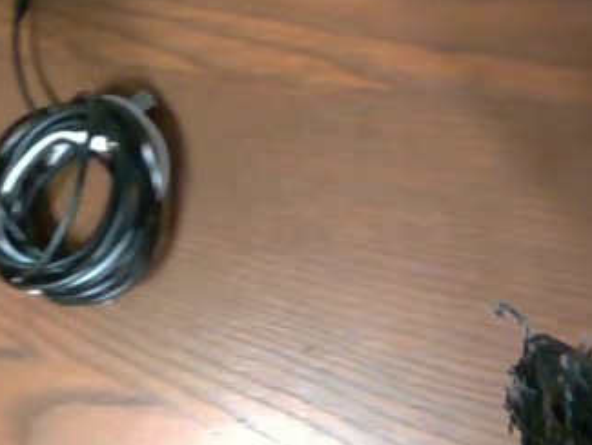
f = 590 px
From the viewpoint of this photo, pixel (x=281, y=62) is 31cm away.
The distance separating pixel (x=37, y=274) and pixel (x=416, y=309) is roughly 19cm.
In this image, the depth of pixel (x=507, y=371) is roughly 26cm.
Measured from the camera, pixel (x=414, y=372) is 27cm away.
